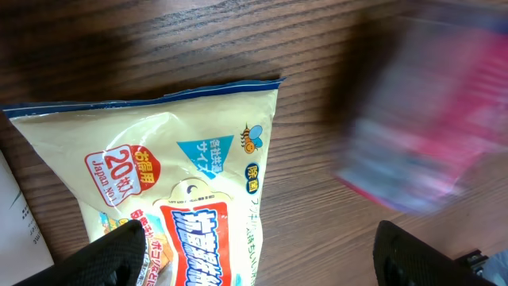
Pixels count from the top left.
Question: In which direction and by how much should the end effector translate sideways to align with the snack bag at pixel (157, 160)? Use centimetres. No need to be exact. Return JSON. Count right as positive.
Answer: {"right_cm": -5}

